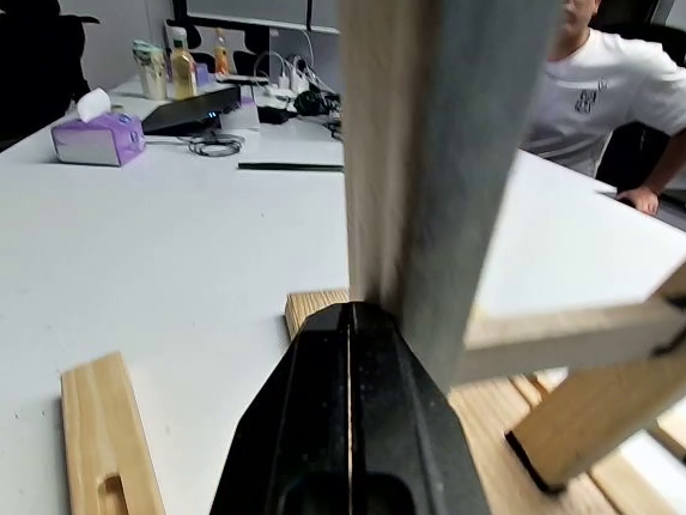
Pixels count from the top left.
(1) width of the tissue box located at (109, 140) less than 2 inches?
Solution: No
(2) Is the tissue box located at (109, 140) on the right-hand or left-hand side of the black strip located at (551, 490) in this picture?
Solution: left
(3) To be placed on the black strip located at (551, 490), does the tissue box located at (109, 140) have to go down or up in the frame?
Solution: down
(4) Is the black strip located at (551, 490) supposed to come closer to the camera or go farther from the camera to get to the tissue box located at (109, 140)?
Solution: farther
